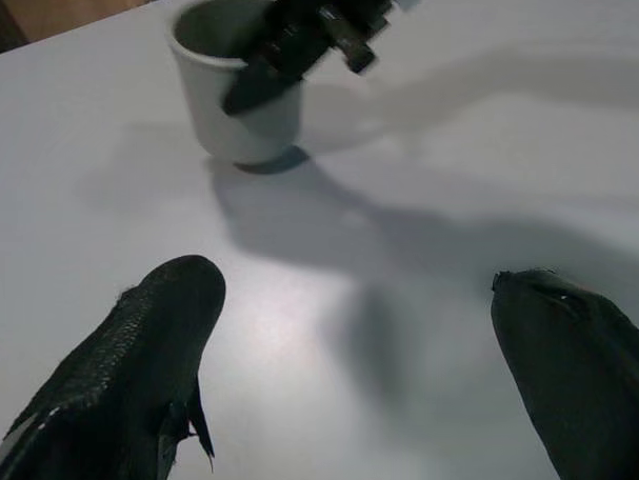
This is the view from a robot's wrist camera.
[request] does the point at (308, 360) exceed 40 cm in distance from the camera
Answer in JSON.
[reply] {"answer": false}
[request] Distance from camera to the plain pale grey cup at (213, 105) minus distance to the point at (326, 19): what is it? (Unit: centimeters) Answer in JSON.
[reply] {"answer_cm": 6.9}
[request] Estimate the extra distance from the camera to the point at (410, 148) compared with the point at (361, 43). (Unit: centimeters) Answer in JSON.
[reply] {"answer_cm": 13.9}
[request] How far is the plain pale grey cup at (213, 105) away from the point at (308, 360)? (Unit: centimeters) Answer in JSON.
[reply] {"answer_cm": 15.6}
